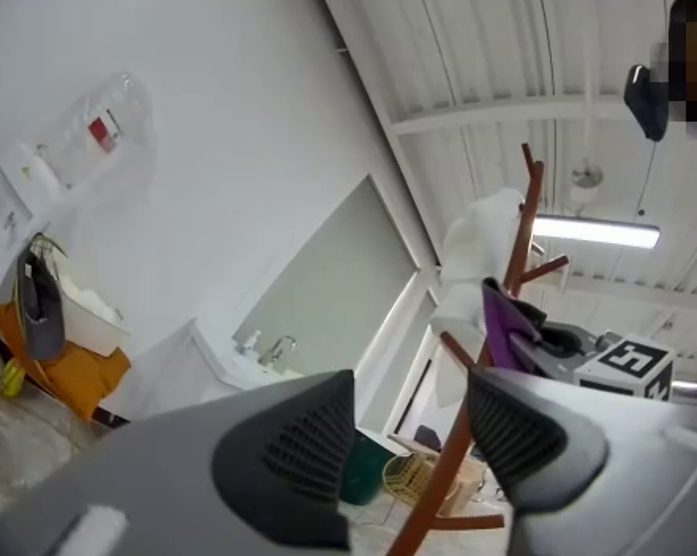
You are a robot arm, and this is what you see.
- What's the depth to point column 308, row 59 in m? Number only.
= 1.27
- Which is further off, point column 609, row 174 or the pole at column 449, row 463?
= point column 609, row 174
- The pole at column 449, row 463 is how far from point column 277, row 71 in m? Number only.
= 1.84
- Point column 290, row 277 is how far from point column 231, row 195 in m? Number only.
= 0.63
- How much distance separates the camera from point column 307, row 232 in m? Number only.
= 1.64
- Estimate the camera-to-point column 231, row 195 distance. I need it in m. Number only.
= 1.24
